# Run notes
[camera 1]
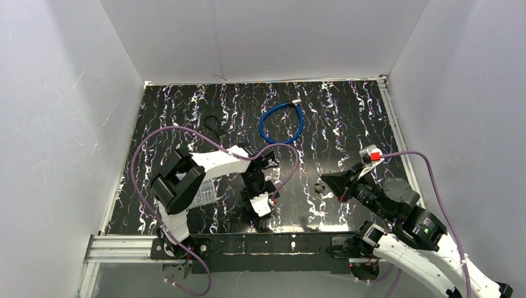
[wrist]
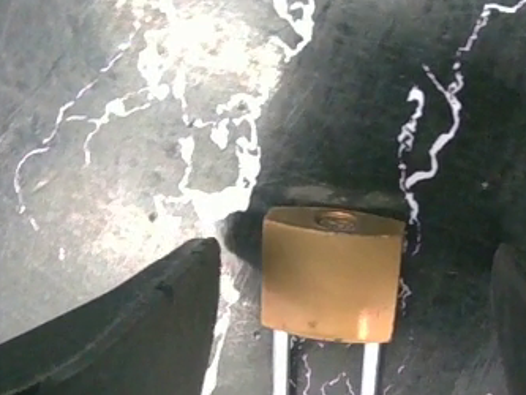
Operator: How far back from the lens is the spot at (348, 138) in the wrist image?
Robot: Roughly 0.147 meters
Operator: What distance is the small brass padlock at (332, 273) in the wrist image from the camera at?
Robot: Roughly 0.143 meters
